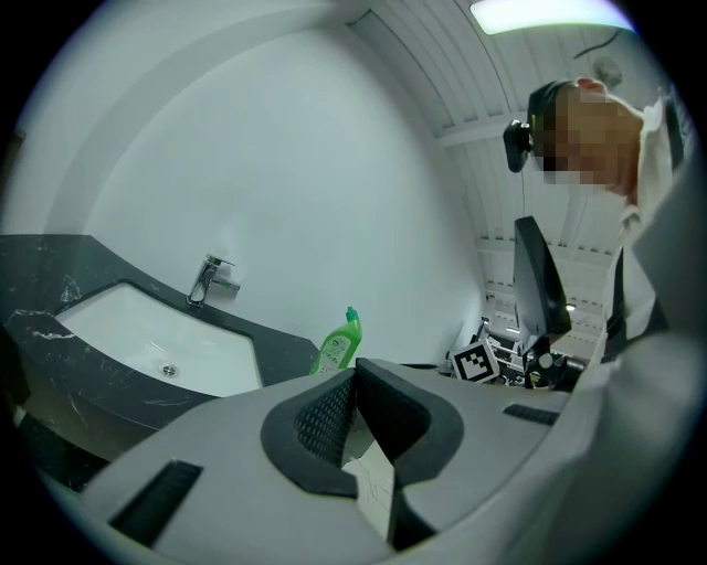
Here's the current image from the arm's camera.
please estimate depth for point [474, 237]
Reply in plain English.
Point [474, 237] is at a depth of 7.0 feet.

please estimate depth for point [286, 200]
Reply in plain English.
Point [286, 200] is at a depth of 1.9 feet.

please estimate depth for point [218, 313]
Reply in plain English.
Point [218, 313] is at a depth of 1.6 feet.

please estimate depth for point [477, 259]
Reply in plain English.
Point [477, 259] is at a depth of 7.9 feet.

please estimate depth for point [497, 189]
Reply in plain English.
Point [497, 189] is at a depth of 4.6 feet.

